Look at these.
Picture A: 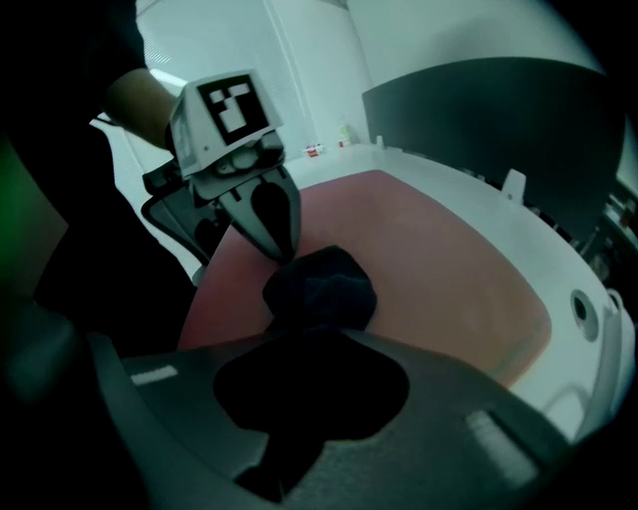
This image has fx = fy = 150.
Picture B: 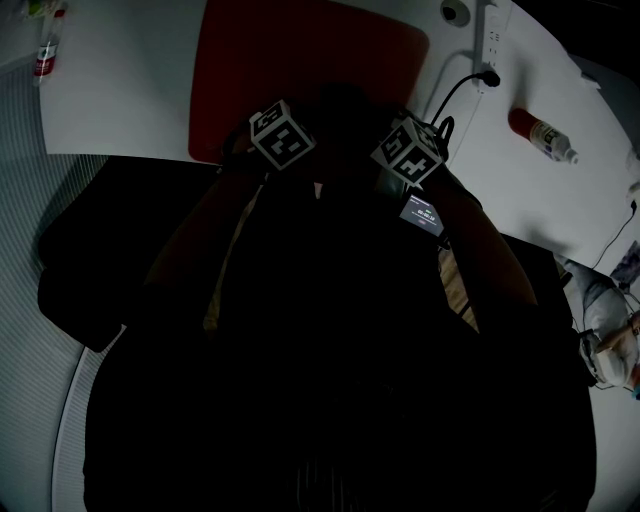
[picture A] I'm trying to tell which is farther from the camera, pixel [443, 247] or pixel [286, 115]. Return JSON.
{"answer": "pixel [286, 115]"}
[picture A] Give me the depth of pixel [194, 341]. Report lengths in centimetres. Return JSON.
{"answer_cm": 13.2}
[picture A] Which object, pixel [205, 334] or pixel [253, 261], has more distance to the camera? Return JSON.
{"answer": "pixel [253, 261]"}
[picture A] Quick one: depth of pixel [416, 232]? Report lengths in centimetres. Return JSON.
{"answer_cm": 16.5}
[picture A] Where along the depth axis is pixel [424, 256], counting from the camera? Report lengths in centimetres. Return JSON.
{"answer_cm": 14.0}
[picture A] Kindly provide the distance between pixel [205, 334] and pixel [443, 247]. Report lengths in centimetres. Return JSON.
{"answer_cm": 28.5}
